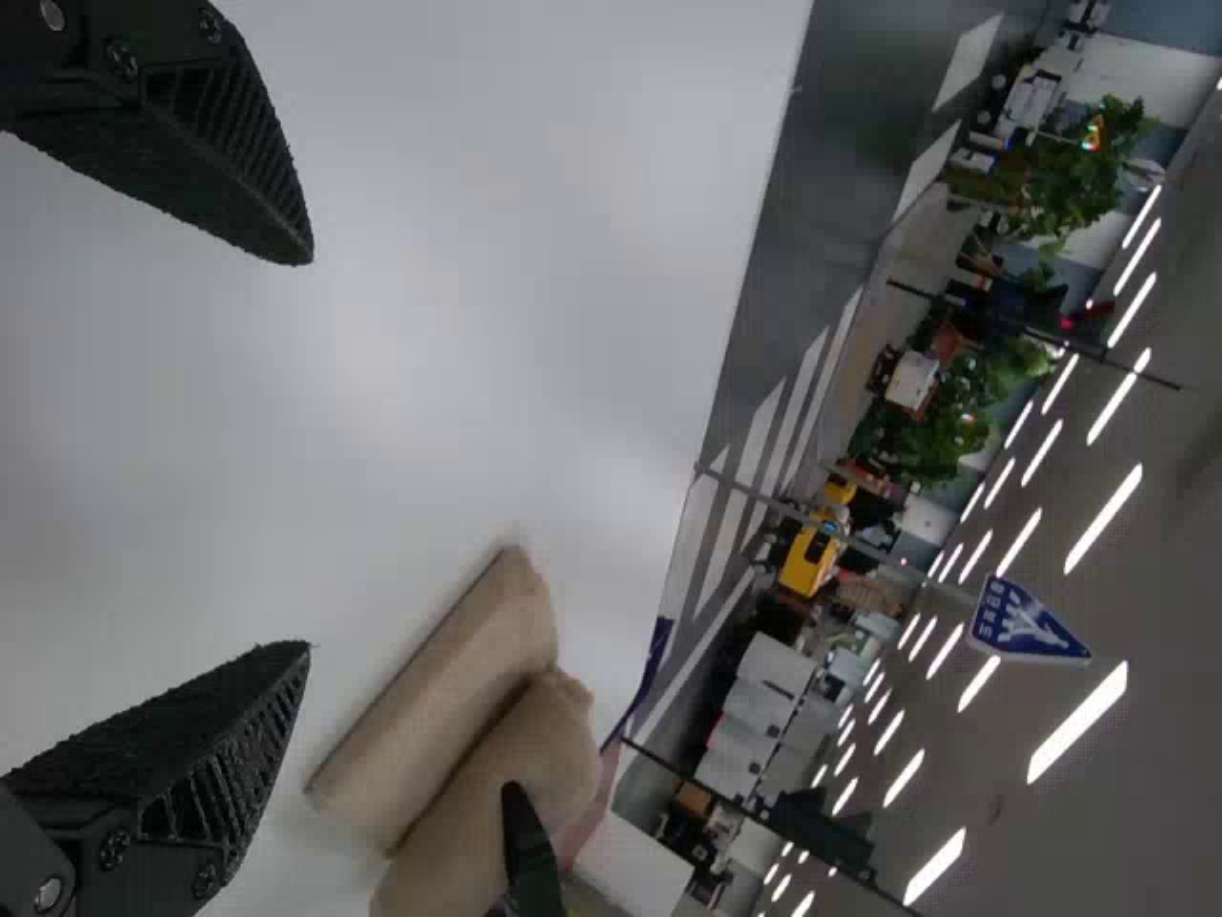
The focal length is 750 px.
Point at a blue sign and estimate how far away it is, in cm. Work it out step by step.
Pixel: (1012, 621)
Edges: (975, 609), (1086, 646)
Span in the image = √((1086 - 975)² + (646 - 609)²) = 117 px
Actual span ≈ 50.0 cm
Distance from the camera = focal length · actual span / span in the image = 750 · 50.0 / 117 = 320.5 cm
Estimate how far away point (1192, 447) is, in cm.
510.8
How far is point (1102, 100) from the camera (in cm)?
800.7
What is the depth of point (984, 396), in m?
9.793
